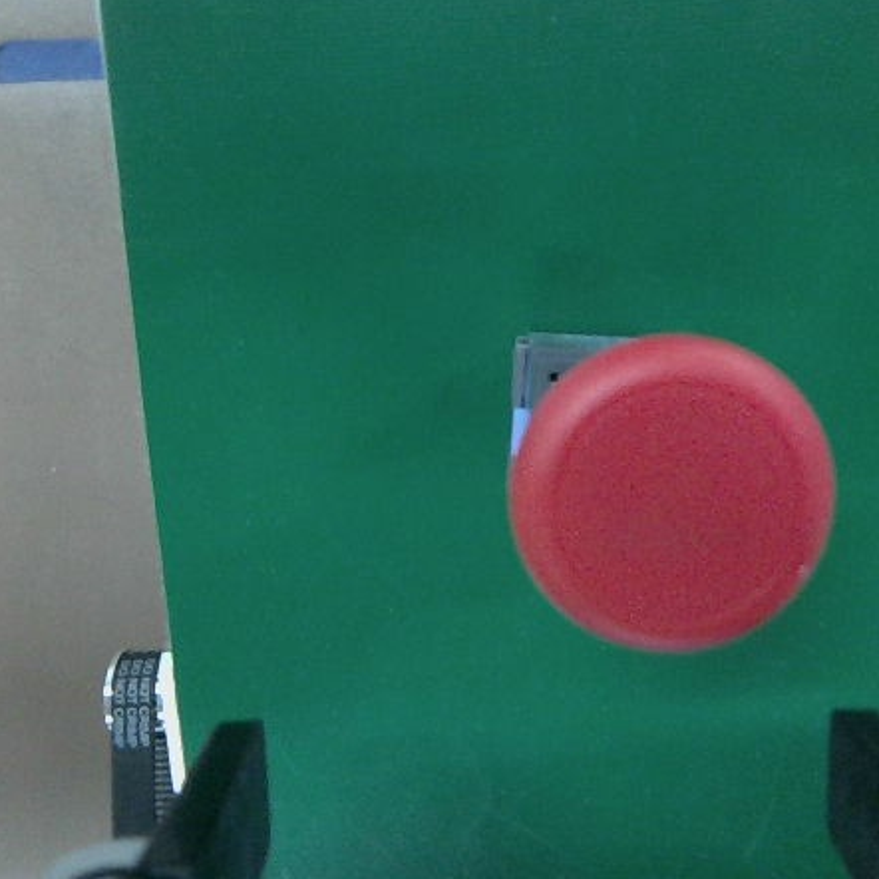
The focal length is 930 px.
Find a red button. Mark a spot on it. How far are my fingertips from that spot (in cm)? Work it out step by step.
Where the fingertips would meet: pixel (541, 734), depth ≈ 16.0 cm
Red button: pixel (675, 476), depth ≈ 14.2 cm
Ahead = object depth − fingertip depth = 14.2 − 16.0 = -1.8 cm
Right of the fingertips ≈ 1.9 cm
Down from the fingertips ≈ -4.6 cm
Total distance = √(ahead² + right² + down²) = √((-1.8)² + 1.9² + (-4.6)²) = 5.3 cm
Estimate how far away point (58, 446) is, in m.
0.253
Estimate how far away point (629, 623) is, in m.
0.144
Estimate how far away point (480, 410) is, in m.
0.181
